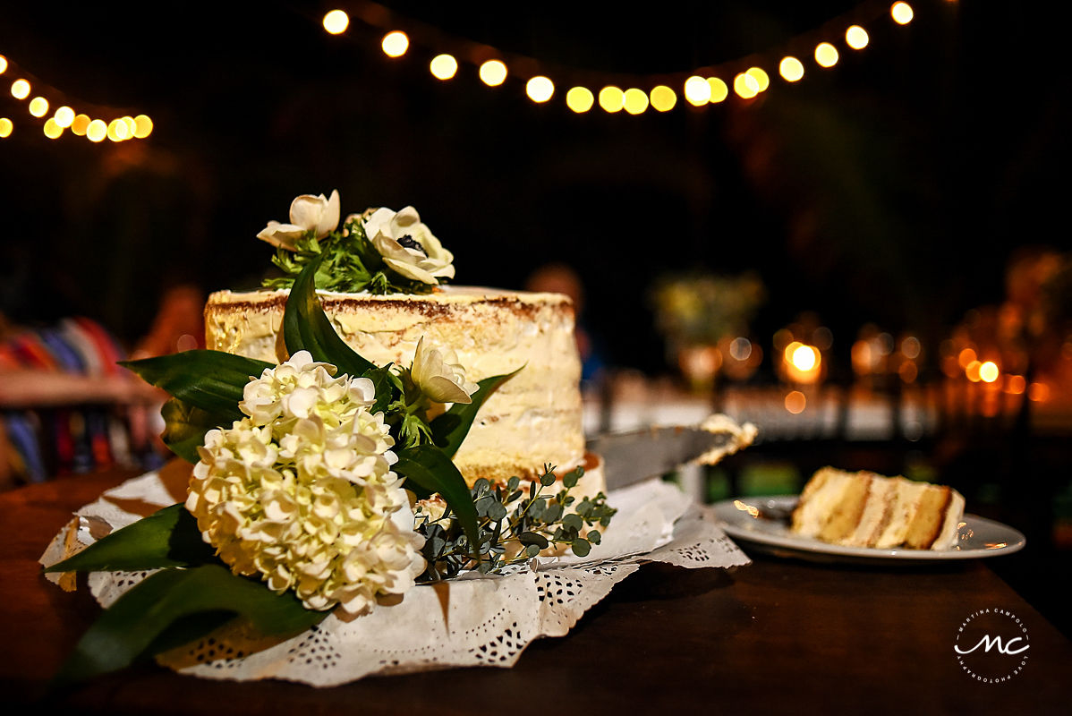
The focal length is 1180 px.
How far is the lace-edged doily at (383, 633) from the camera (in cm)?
59.7
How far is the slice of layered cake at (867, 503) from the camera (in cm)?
79.7
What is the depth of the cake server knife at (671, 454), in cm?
84.6
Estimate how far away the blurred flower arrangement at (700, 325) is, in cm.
269.7
